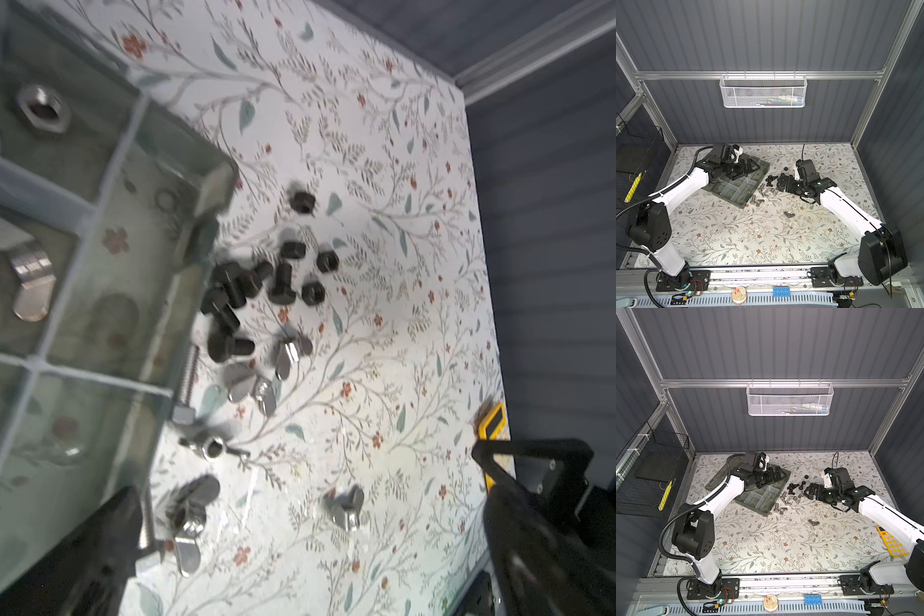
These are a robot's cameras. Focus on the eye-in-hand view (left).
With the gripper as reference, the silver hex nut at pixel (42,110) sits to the left.
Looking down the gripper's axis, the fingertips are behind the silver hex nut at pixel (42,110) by 0.165 m.
